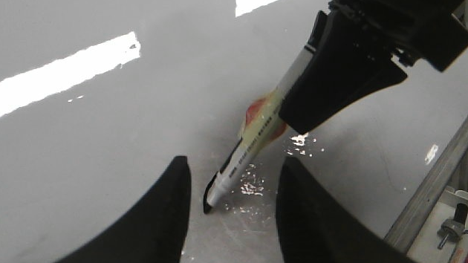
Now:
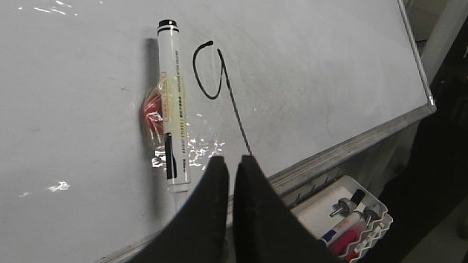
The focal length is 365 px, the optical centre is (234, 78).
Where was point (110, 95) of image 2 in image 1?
out of view
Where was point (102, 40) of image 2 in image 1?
hidden
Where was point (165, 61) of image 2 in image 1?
hidden
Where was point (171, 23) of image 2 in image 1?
hidden
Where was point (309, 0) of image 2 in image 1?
hidden
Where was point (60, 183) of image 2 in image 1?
out of view
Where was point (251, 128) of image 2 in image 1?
hidden
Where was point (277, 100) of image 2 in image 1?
hidden
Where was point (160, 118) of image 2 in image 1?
out of view
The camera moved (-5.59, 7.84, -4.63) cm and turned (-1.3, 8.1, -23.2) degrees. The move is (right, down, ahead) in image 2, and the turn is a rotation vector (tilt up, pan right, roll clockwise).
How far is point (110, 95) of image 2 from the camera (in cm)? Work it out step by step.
Same point in image 1: out of view, so can't triangulate
Estimated depth ≈ 23.9 cm
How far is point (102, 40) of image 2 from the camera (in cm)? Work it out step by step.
Same point in image 1: hidden, so can't triangulate
Estimated depth ≈ 24.5 cm
